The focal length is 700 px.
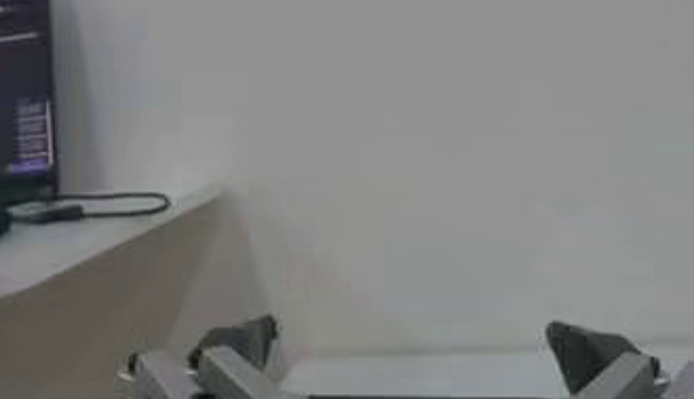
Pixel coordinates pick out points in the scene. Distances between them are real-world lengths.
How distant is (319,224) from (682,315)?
1.309ft

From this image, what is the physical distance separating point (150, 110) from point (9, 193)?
17.8 centimetres

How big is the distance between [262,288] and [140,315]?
0.161 m

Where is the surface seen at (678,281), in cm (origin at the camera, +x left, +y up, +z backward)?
(-34.3, -8.5, -70.5)

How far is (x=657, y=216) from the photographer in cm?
70.0

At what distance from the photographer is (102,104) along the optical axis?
0.841m

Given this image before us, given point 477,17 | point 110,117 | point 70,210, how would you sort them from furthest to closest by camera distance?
point 110,117
point 477,17
point 70,210

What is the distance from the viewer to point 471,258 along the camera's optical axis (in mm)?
756

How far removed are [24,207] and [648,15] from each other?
633 mm

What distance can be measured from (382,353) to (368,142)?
0.786 ft

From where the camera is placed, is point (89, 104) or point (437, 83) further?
point (89, 104)

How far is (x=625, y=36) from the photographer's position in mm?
681

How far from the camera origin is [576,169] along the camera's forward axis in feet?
2.340

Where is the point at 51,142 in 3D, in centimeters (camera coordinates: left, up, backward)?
(32.6, 6.4, -78.5)

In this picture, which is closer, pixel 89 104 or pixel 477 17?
pixel 477 17

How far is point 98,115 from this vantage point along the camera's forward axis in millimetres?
845

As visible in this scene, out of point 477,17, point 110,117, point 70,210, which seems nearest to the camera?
point 70,210

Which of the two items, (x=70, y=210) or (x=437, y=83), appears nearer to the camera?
(x=70, y=210)

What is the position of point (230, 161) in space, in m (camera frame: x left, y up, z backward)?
(0.132, 0.044, -0.810)

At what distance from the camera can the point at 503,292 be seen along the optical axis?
753mm

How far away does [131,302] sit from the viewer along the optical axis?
2.831ft

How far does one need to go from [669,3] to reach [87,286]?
0.734 meters

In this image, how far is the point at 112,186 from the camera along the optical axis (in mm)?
853
